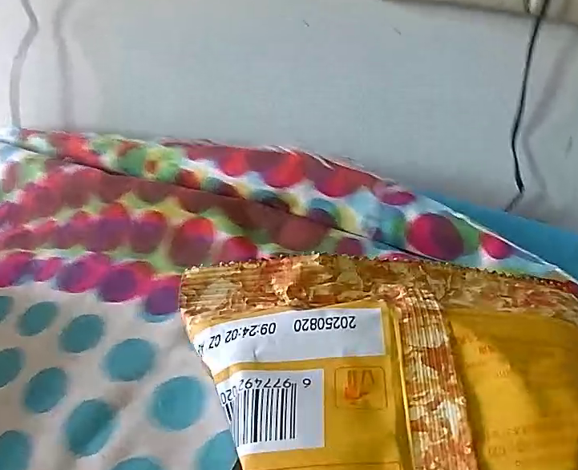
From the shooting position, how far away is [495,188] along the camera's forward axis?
0.260 metres

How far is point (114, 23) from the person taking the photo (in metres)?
0.329

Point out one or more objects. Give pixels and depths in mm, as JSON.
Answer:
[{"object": "yellow snack packet", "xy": [402, 462], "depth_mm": 77}]

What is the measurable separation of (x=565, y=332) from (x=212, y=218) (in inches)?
7.71

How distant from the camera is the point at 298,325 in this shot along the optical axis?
106 mm

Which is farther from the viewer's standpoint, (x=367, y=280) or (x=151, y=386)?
(x=151, y=386)

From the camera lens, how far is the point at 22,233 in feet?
0.986

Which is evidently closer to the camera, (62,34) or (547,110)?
(547,110)

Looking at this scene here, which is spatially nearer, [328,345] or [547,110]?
[328,345]

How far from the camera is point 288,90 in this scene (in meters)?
0.294

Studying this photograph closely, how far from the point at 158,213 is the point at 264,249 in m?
0.072

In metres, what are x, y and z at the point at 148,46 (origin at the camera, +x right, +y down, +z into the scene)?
(-0.104, -0.135, 0.326)

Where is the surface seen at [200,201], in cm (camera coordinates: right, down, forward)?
(-4.9, -1.9, 27.2)

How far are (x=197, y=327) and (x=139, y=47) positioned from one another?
279 millimetres

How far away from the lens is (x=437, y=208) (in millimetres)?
215

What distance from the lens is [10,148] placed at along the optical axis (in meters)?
0.359

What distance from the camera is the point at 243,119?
1.047 feet

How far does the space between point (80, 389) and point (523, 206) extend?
0.244m
